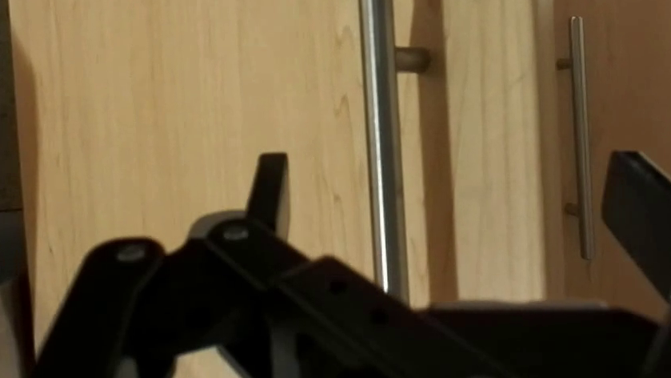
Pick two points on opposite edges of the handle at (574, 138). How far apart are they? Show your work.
True span ≈ 19.7 cm
Edges: (569, 23), (581, 256)
Span in the image = √((581 - 569)² + (256 - 23)²) = 233 px
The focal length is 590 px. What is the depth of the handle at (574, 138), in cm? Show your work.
Depth = focal length · true span / span in the image = 590 · 19.7 / 233 = 49.9 cm
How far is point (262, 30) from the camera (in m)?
0.28
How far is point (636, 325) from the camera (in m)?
0.09
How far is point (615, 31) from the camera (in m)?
0.53
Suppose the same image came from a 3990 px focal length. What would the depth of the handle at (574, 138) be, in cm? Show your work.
Depth = focal length · true span / span in the image = 3990 · 19.7 / 233 = 337.4 cm
